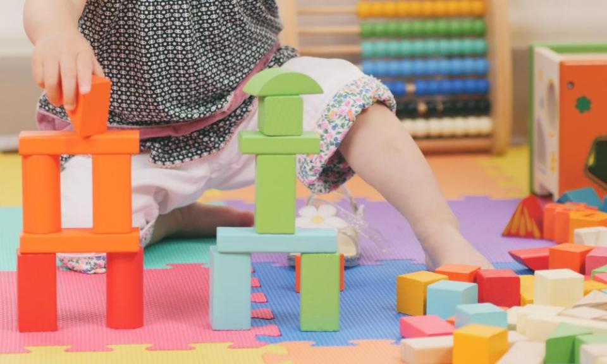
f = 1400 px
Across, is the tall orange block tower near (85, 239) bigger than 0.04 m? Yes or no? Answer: yes
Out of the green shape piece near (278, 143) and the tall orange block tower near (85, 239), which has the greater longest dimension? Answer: The tall orange block tower, by longest dimension.
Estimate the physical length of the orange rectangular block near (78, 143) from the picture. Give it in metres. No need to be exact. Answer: I'd put the orange rectangular block near (78, 143) at 0.09 m.
